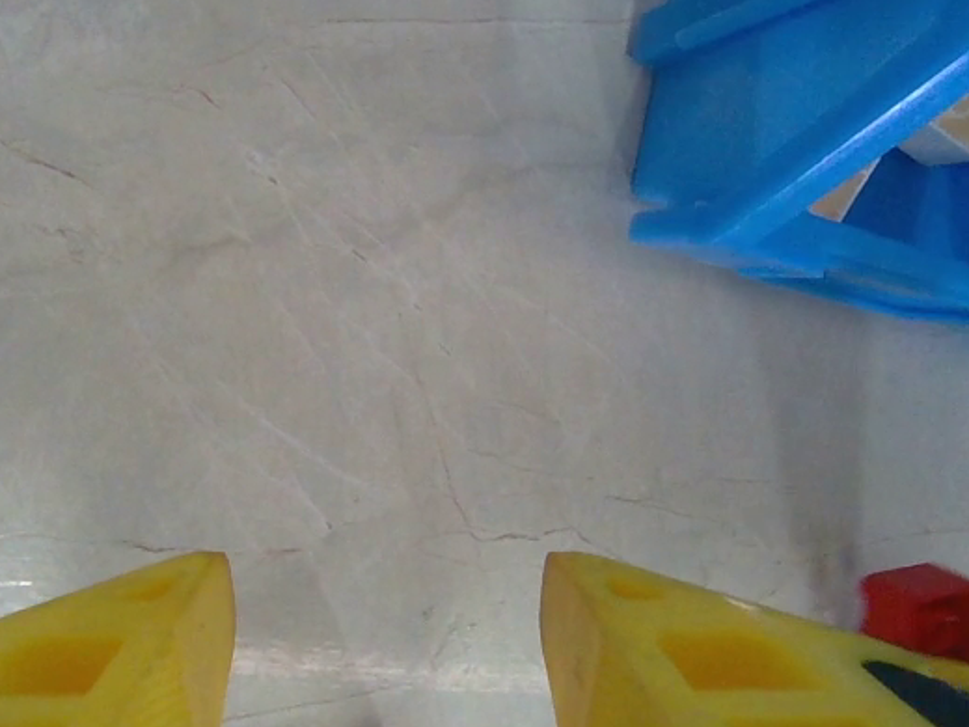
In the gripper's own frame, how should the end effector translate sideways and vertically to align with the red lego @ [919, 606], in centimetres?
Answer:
right 18.6, then down 12.8
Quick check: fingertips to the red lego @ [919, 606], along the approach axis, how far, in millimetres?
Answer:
113
